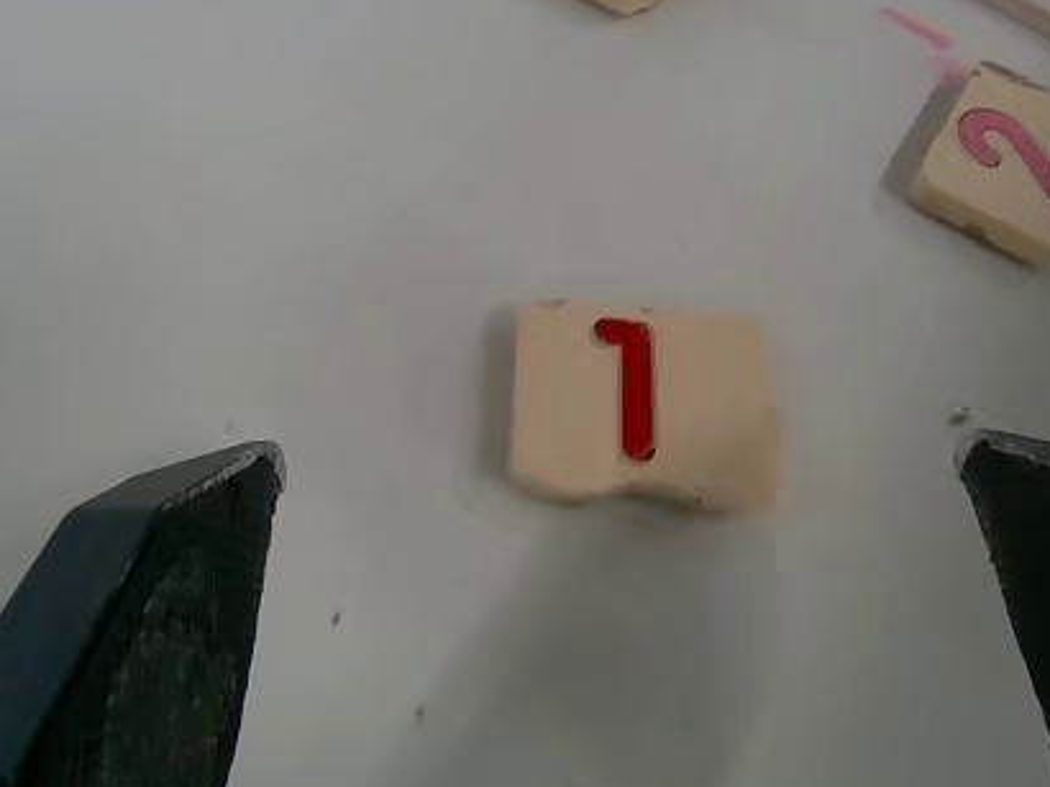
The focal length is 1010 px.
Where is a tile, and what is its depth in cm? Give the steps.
Position in the image: (636, 398)
Edges: (515, 398), (776, 412)
Span in pixels = √((776 - 515)² + (412 - 398)²) = 261 px
Actual span ≈ 3.6 cm
Distance = focal length × actual span / span in pixels = 1010 × 3.6 / 261 = 13.9 cm
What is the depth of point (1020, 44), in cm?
18.4
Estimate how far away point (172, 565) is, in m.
0.074
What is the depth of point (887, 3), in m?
0.184
